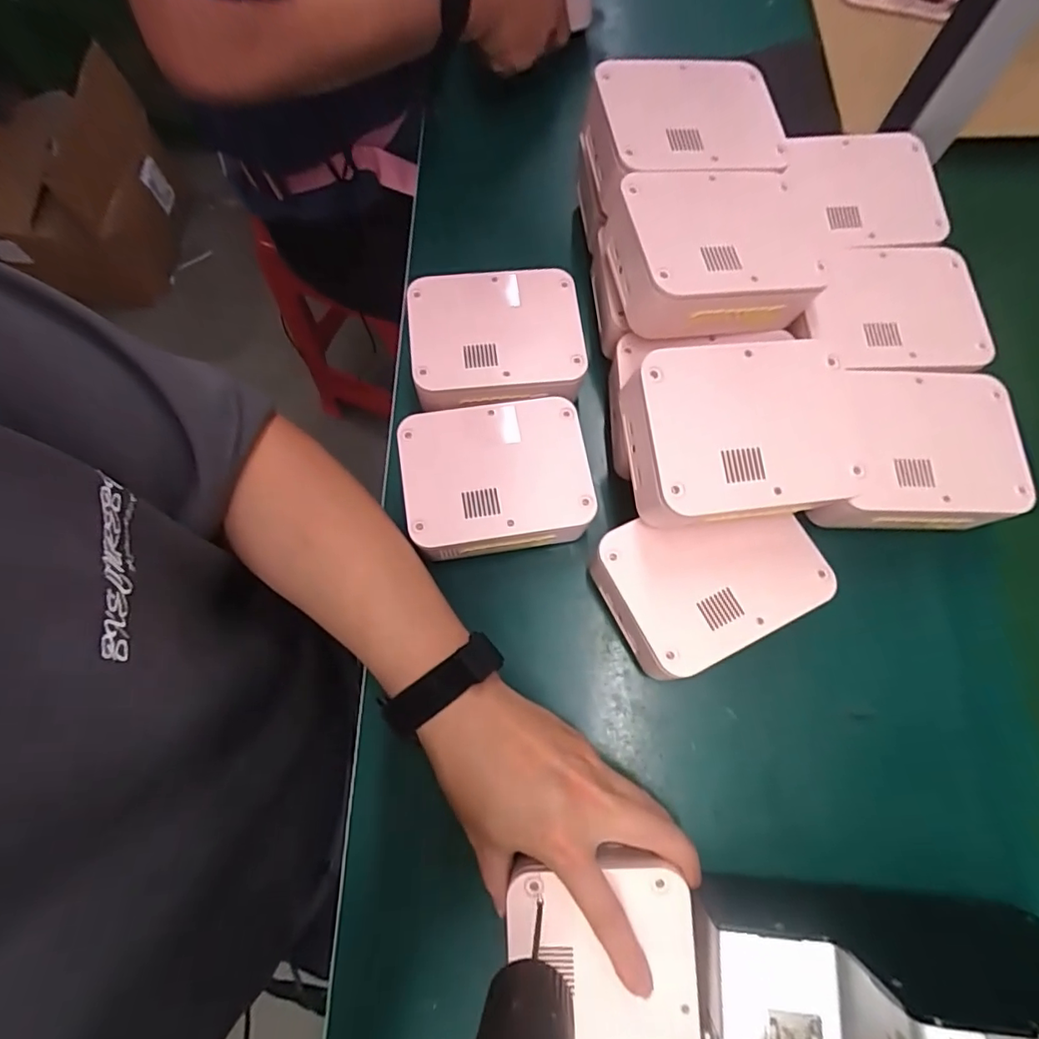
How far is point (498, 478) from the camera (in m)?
0.369
